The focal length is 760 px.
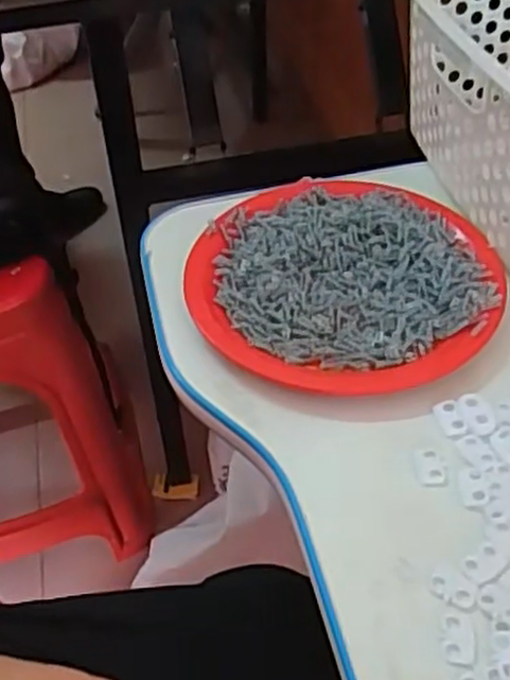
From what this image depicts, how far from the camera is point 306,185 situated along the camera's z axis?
47.7 cm

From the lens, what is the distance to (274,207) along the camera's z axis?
45.8cm

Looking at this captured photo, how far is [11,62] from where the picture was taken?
193.4 centimetres

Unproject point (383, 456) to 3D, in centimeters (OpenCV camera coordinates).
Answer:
(5.7, 5.2, 34.7)

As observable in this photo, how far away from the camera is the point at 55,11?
49.4 cm

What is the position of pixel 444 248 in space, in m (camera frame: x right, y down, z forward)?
(0.103, -0.051, 0.419)

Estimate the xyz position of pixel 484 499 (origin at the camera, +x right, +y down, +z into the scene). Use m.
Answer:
(0.096, 0.066, 0.328)

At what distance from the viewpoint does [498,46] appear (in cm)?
50.6

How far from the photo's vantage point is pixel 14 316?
753 millimetres

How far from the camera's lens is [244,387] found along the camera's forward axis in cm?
37.2

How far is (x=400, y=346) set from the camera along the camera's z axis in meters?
0.384

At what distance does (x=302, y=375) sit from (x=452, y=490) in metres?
0.087

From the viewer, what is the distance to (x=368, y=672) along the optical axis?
285mm

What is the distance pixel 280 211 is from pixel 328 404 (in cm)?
14.0

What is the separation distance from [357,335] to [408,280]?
47 millimetres
